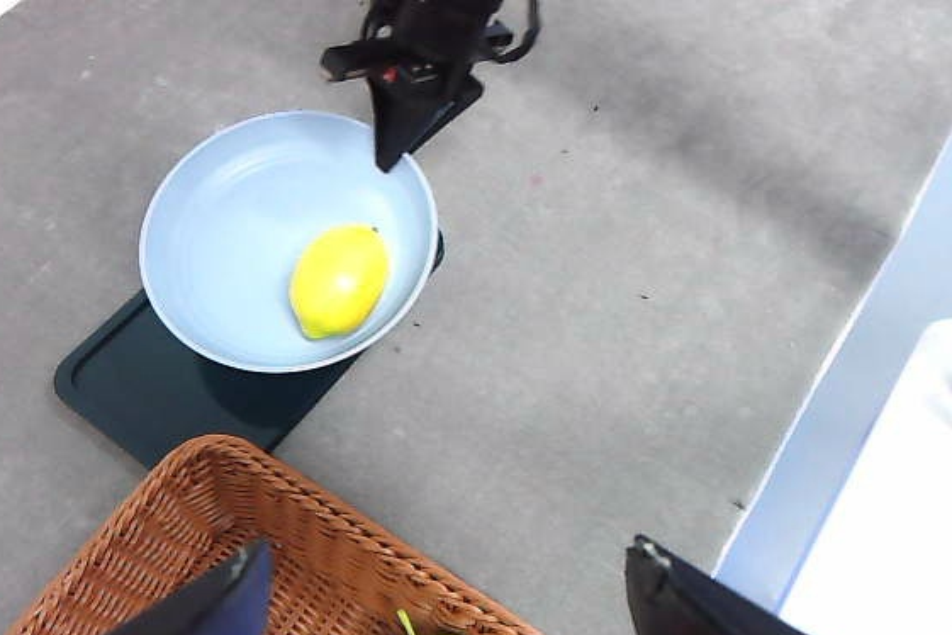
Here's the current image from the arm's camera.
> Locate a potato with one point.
potato not found
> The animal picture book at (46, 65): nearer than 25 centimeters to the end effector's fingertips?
not in frame
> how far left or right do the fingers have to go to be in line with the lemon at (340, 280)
left by 7 centimeters
